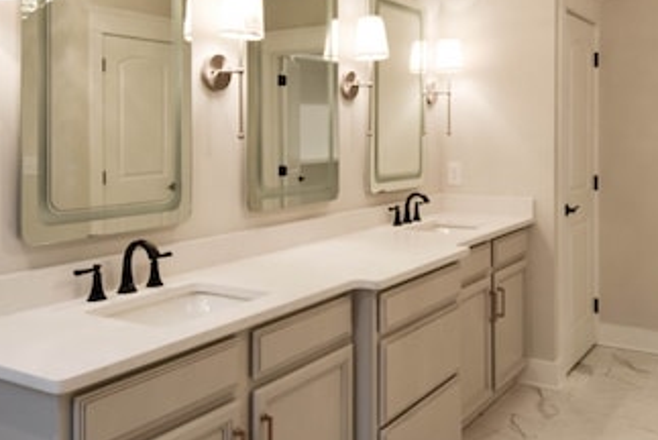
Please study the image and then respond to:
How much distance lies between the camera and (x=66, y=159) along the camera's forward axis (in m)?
1.95

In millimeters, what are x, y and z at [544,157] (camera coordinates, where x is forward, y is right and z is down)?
(3701, 1137, -330)

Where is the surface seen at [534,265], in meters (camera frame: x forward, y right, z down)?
(3.80, 1.10, 0.24)

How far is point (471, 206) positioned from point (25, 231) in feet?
8.53

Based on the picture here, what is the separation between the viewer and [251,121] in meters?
2.62

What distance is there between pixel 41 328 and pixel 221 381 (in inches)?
17.2

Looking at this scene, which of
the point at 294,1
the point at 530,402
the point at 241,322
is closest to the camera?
the point at 241,322

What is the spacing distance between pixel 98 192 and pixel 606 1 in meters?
3.49

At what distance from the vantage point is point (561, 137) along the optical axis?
3.74 m

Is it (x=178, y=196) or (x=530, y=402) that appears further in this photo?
(x=530, y=402)

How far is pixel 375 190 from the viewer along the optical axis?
3387 millimetres

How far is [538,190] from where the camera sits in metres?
3.73

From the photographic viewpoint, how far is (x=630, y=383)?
3.83 metres

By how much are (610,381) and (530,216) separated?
0.99 metres

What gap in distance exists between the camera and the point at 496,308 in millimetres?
3377

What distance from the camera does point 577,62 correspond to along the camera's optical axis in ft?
12.9

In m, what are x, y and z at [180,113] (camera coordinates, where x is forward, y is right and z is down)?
(2.28, -0.47, -0.34)

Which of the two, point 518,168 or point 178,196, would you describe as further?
point 518,168

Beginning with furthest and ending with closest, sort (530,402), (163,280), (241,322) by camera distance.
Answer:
(530,402)
(163,280)
(241,322)

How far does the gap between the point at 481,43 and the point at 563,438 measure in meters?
2.03

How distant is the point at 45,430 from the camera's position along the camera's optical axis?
1.45 m

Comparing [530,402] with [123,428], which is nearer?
[123,428]

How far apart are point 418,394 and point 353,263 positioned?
0.50 meters
